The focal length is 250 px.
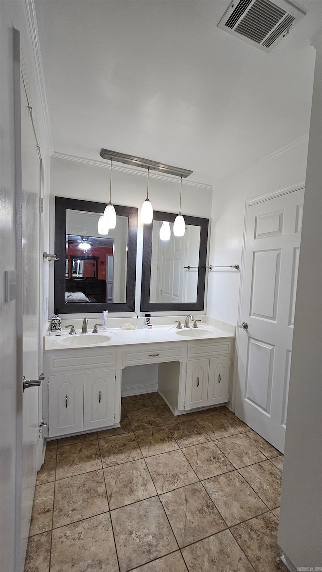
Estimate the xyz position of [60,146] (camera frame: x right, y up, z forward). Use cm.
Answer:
(-87, 121, 212)

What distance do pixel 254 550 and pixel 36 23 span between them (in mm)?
2688

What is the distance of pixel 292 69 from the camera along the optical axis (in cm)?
125

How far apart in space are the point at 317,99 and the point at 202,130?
0.89m

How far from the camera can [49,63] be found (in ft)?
4.21

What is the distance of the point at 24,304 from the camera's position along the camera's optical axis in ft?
3.36

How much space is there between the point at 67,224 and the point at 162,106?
1.30 metres

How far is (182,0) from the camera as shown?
3.16 feet

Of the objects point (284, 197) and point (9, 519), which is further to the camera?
point (284, 197)

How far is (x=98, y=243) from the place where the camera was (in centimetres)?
244

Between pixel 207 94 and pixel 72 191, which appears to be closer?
pixel 207 94

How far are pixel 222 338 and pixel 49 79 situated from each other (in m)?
2.31

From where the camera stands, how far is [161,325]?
2.71m

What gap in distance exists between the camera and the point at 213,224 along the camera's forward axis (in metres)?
2.86

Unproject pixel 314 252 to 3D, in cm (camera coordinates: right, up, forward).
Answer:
(66, 14, 105)

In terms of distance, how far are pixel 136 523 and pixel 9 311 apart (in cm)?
138

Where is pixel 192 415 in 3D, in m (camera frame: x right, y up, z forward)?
(0.31, -1.25, 2.37)

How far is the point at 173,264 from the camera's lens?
110 inches

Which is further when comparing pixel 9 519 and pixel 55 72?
pixel 55 72

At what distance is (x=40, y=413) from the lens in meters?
1.61

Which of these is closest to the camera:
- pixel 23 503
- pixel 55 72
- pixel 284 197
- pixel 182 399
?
pixel 23 503

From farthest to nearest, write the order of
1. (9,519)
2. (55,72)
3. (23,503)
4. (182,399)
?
(182,399), (55,72), (23,503), (9,519)

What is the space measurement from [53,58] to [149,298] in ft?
6.49
